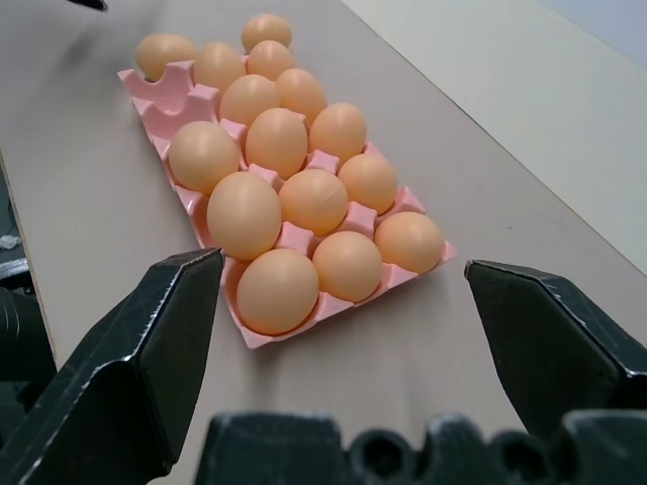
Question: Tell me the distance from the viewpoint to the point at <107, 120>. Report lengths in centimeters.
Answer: The camera is 29.8 centimeters from the point at <107, 120>.

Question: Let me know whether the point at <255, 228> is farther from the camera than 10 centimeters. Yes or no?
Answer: Yes.

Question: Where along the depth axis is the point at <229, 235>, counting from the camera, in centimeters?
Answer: The camera is 20.0 centimeters from the point at <229, 235>.

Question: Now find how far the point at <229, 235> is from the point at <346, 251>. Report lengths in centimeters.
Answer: Roughly 5.9 centimeters in a straight line.

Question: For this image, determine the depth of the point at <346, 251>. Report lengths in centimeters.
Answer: 20.5 centimeters.

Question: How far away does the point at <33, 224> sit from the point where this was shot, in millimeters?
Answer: Somewhere near 234 millimeters.

